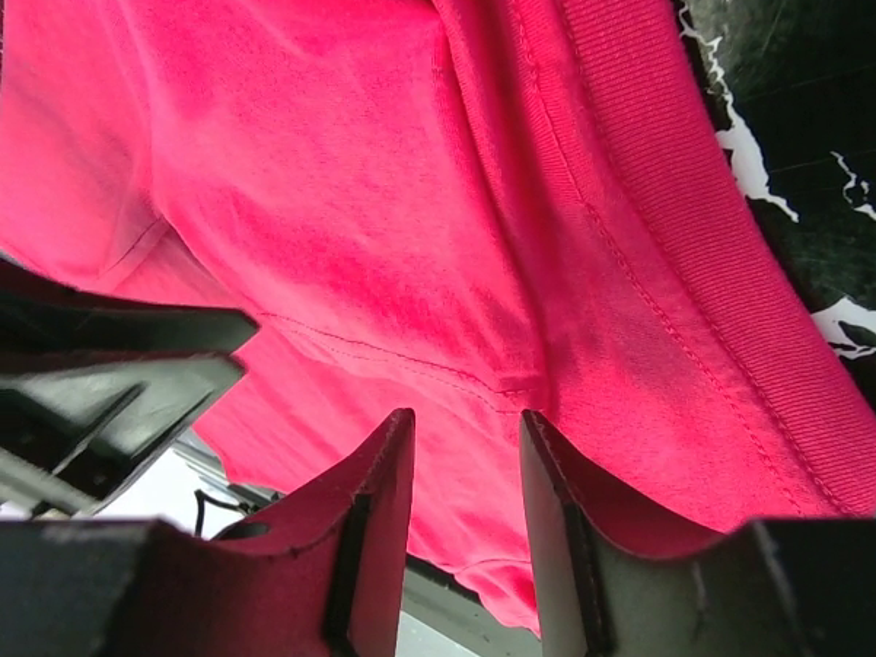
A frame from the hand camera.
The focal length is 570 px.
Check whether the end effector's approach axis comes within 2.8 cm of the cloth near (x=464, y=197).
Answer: No
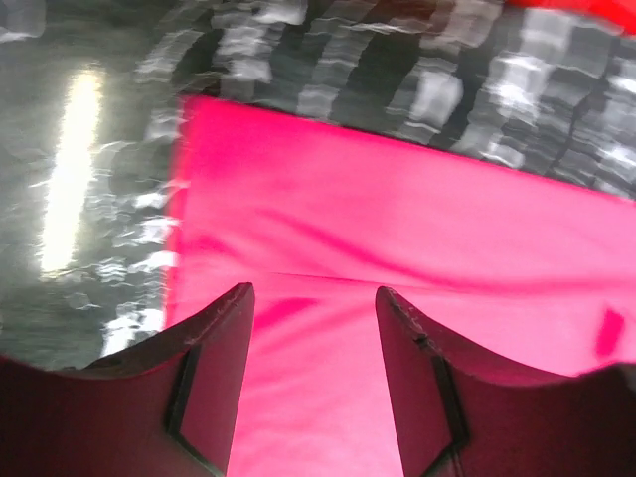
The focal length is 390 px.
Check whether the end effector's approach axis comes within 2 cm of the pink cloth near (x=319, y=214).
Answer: No
